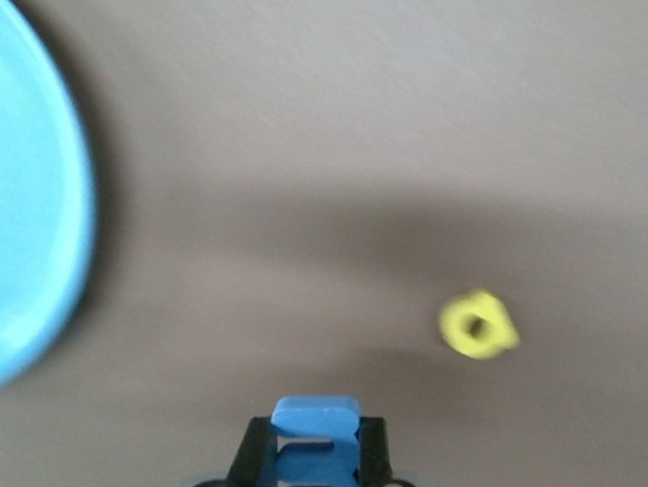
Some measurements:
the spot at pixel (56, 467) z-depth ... 27.3 cm
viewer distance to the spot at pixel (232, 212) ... 23.4 cm
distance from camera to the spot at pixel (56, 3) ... 22.5 cm
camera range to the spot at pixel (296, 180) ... 22.8 cm
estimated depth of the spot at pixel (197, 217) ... 23.6 cm
